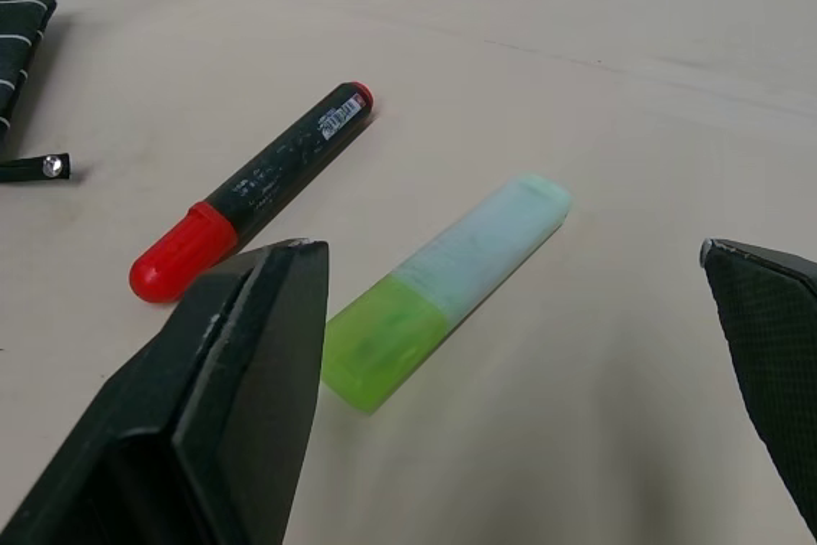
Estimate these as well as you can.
In the real world, how wide is the highlighter at (445, 290)? (in inches)
Answer:
Around 1.0 inches across.
